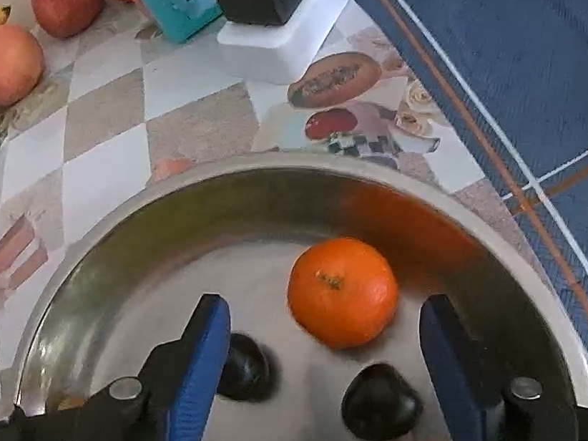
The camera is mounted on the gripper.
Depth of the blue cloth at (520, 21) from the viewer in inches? about 9.1 in
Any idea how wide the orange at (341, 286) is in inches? about 1.5 in
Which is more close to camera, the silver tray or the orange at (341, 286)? the orange
